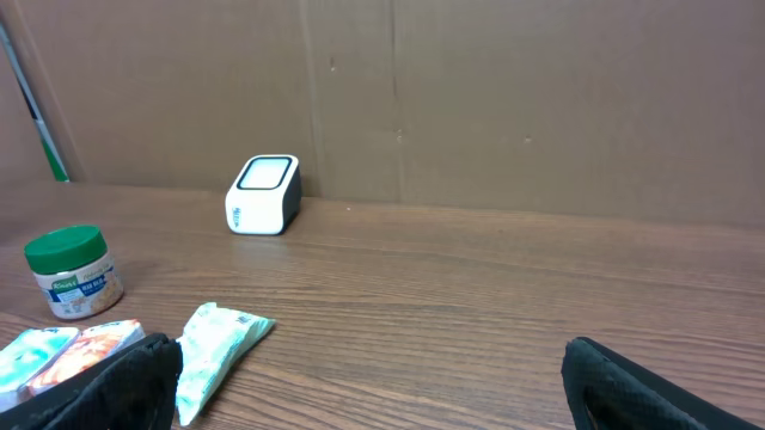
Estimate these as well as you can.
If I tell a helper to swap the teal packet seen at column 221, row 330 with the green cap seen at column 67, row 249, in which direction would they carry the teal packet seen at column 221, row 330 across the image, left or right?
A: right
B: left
B
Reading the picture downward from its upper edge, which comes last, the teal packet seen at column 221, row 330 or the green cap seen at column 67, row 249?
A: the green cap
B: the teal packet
B
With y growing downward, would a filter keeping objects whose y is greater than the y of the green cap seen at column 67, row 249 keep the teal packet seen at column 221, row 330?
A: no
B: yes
B
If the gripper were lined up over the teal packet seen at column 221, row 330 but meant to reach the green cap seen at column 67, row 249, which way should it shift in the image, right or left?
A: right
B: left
B
